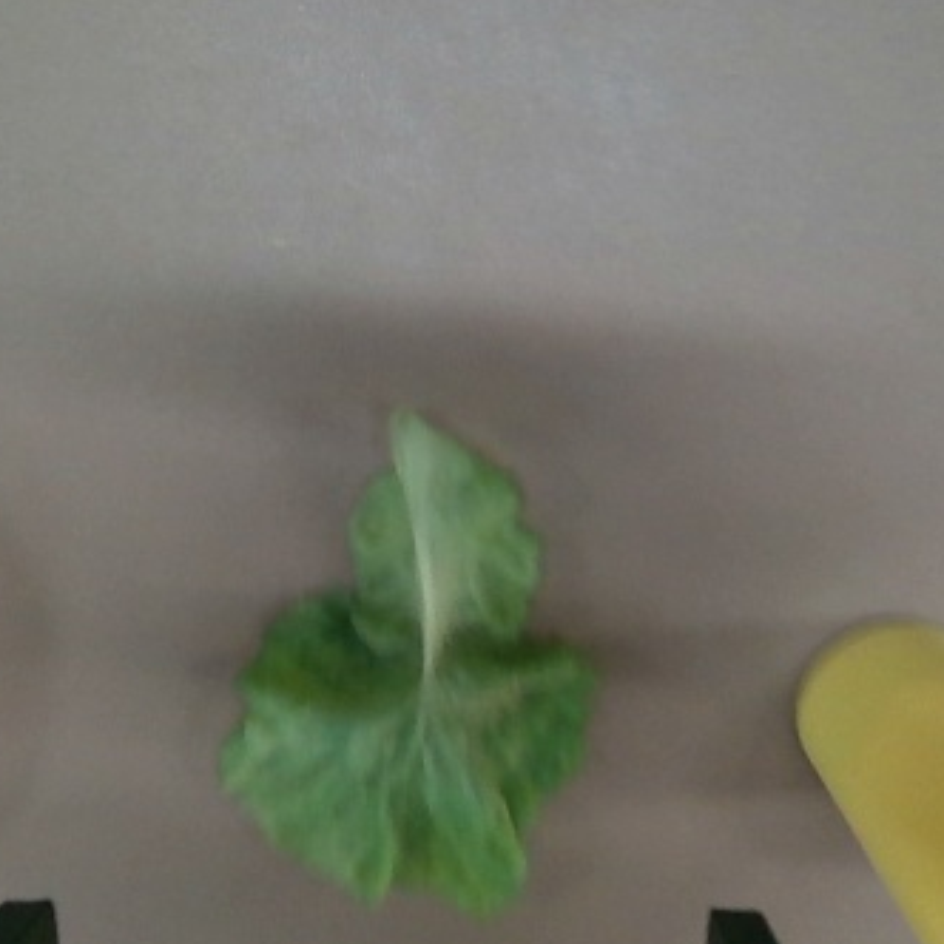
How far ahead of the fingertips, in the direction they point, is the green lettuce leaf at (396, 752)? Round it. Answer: That'd be 19 cm.
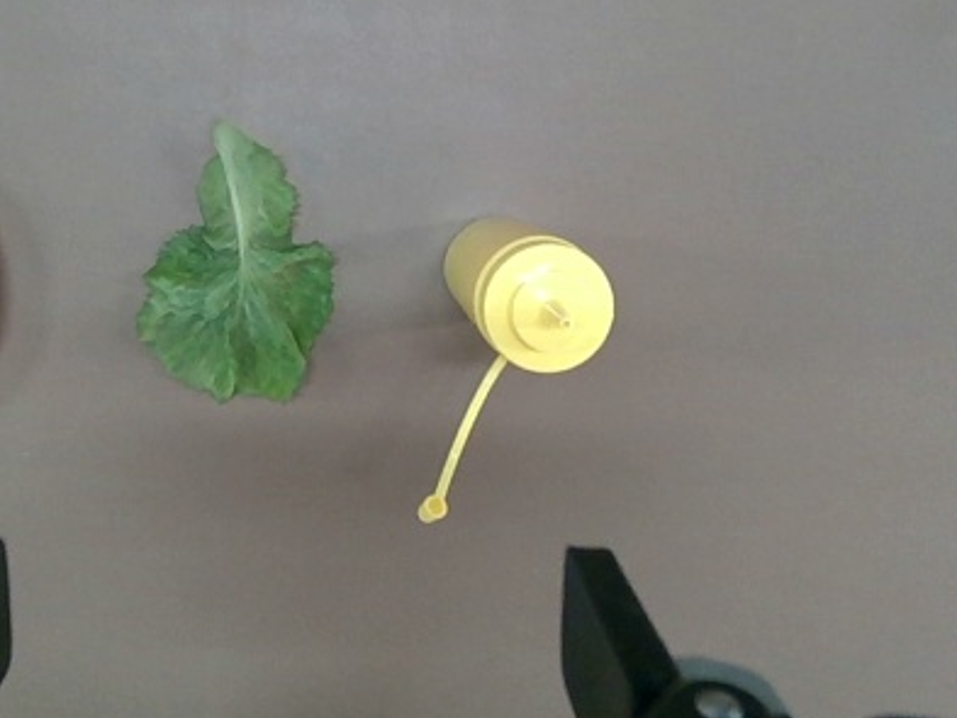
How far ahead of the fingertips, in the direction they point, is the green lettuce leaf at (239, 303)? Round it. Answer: That'd be 42 cm.
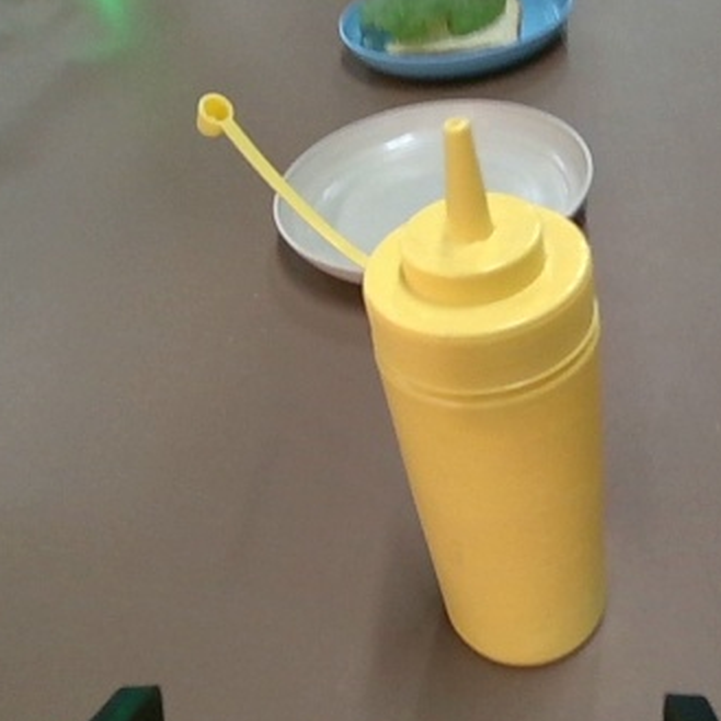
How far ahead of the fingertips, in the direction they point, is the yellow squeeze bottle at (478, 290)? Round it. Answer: That'd be 5 cm.
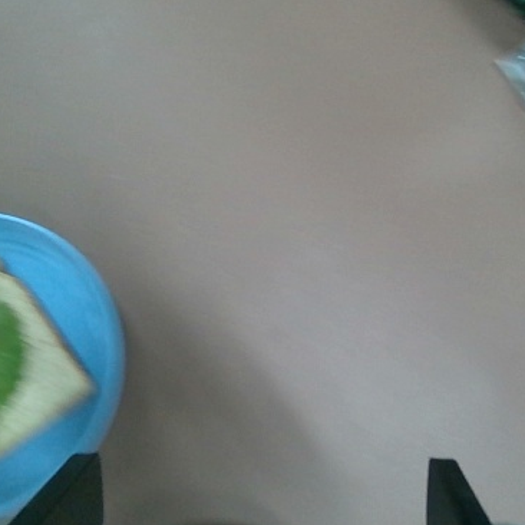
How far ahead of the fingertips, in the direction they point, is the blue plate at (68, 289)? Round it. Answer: That'd be 22 cm.
